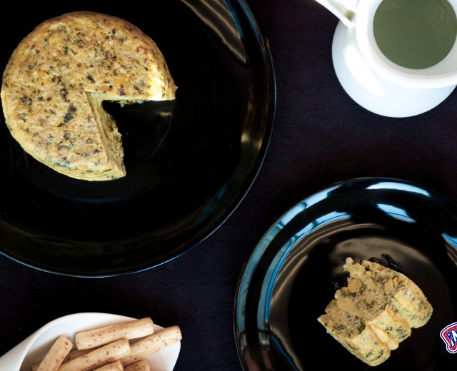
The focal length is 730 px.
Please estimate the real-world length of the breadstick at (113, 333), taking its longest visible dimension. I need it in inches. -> 2.7 in.
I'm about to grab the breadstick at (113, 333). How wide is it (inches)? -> 0.5 in.
